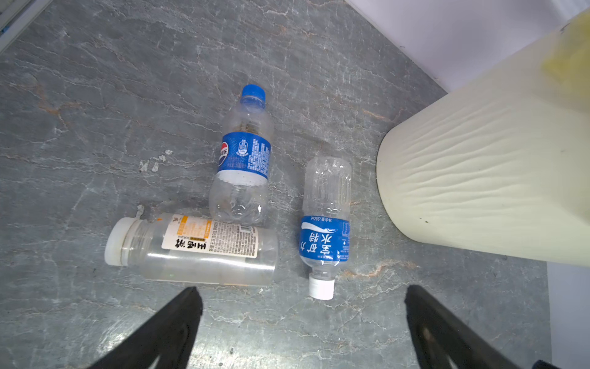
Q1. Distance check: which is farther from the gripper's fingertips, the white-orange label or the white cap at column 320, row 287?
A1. the white cap

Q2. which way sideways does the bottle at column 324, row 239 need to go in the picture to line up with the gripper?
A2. left

